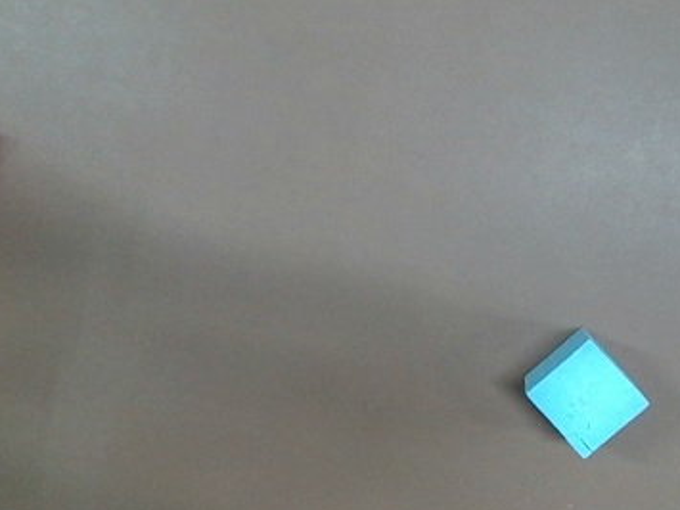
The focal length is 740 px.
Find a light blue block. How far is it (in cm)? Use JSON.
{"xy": [585, 392], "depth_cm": 50.6}
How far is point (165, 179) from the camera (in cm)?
57.7
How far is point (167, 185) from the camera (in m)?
0.58
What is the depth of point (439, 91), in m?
0.55
